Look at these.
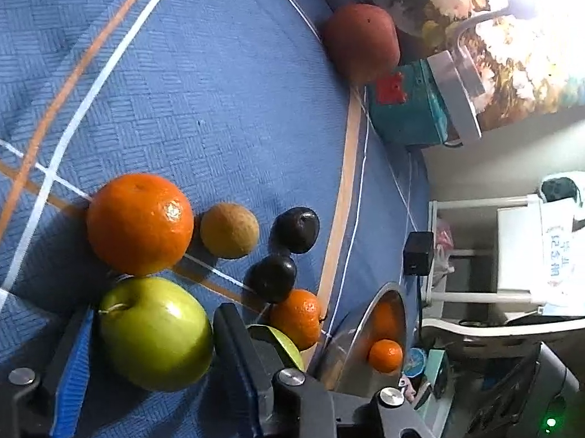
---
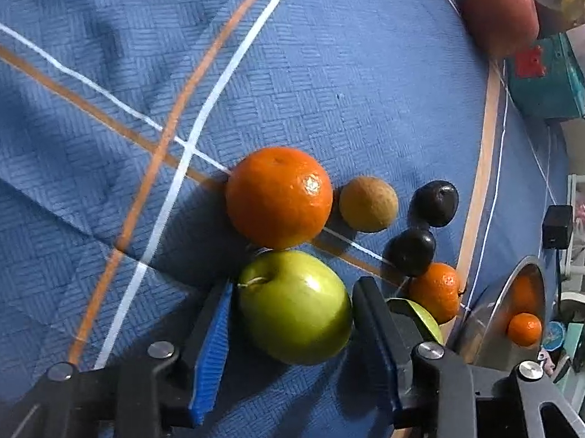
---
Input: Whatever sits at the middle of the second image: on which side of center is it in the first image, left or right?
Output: left
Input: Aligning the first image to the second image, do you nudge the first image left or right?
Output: right
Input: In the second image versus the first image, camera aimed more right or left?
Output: left
